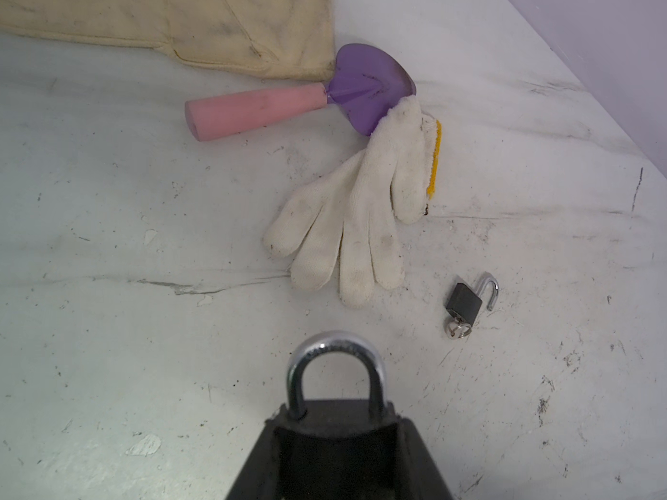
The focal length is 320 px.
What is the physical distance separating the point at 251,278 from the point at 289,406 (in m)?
0.17

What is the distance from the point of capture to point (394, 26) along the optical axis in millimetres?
319

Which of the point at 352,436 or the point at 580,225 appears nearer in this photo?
the point at 352,436

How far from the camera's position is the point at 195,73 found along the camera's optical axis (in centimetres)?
24.8

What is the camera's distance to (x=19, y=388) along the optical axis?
0.638ft

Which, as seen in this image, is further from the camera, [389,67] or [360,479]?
[389,67]

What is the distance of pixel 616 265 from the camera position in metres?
0.41

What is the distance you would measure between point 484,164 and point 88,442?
0.40 m

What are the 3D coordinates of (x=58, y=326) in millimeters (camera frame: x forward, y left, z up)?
(204, 170, -45)

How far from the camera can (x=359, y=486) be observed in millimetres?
83

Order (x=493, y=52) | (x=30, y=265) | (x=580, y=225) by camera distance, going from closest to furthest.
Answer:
(x=30, y=265) → (x=493, y=52) → (x=580, y=225)

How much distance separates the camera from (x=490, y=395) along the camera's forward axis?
320 mm

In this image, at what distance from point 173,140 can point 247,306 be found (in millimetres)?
124

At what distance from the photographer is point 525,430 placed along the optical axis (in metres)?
0.33

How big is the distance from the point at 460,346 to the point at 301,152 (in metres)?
0.23

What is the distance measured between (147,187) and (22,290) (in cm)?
9.2

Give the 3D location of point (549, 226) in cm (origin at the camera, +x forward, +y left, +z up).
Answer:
(37.4, -25.2, 2.5)

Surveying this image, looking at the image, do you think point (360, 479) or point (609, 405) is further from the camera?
point (609, 405)

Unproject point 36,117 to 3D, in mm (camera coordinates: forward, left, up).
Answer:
(211, 188, 78)

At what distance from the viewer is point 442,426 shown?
0.970ft

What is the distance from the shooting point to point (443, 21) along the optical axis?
344 millimetres

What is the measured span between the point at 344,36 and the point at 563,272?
34.2cm

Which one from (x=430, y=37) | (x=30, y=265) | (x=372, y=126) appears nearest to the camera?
(x=30, y=265)
